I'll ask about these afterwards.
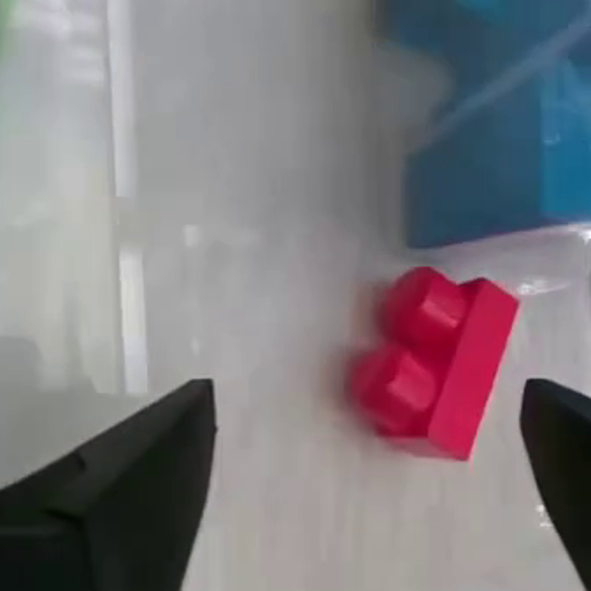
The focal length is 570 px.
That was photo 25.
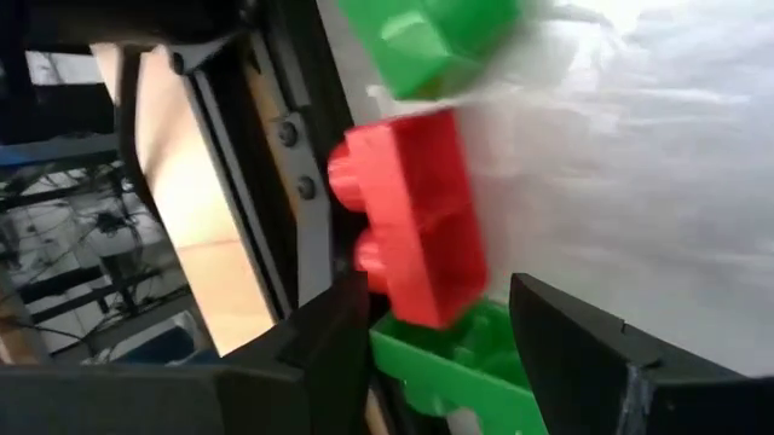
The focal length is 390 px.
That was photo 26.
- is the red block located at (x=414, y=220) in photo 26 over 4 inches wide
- no
